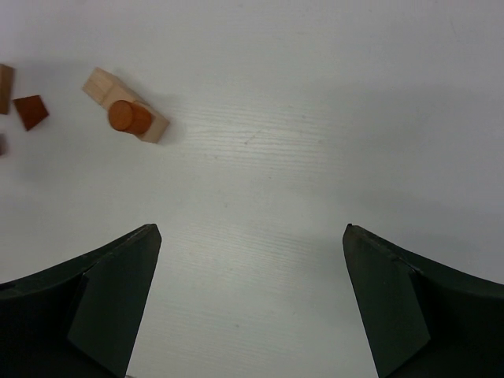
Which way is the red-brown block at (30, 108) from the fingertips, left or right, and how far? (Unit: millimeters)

Left 263 mm.

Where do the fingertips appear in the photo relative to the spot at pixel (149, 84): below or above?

Below.

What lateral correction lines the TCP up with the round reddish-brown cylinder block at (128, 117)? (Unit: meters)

Left 0.112 m.

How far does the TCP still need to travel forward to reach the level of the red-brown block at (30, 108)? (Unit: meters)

0.228 m.

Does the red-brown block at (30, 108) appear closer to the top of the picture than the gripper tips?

Yes.

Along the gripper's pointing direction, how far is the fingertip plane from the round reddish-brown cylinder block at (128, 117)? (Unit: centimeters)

15.1 cm.

